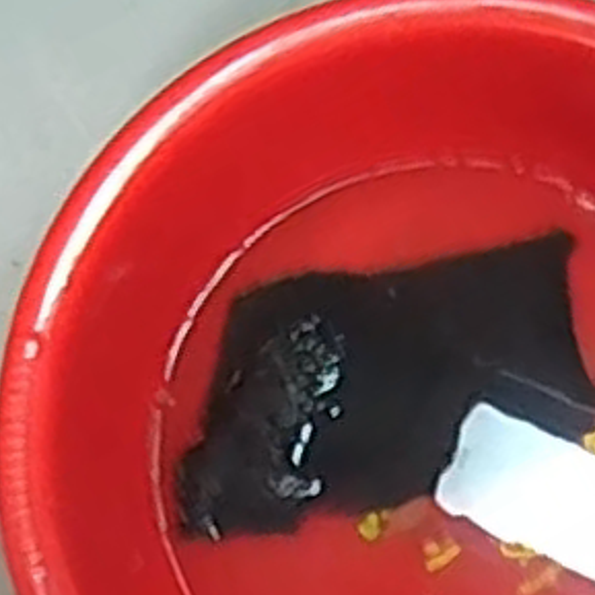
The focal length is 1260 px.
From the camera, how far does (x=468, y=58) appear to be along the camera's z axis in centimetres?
57.3

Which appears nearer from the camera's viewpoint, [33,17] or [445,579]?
[445,579]

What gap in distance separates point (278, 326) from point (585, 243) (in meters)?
0.164

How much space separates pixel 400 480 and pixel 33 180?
253 millimetres

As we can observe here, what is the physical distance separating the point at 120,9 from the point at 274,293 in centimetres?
19.2

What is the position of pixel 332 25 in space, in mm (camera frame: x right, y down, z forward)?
(16, -122, 572)

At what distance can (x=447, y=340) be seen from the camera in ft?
2.093

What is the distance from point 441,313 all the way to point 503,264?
0.041m

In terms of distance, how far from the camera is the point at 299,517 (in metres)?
0.615

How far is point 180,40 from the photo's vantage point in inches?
27.82

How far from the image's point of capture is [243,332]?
63.3cm

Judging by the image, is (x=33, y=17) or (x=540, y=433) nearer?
(x=540, y=433)

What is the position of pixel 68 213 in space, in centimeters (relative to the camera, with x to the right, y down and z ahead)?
(-9.7, -3.6, 55.1)

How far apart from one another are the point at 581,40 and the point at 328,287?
17.6 cm

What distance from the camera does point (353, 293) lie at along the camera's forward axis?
2.083ft

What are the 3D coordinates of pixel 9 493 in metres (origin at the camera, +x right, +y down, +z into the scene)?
(-0.115, 0.079, 0.516)

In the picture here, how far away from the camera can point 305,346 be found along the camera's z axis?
627 mm

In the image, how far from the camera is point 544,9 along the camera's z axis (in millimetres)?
564

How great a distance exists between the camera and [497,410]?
634 mm

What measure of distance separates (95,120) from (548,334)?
0.885ft
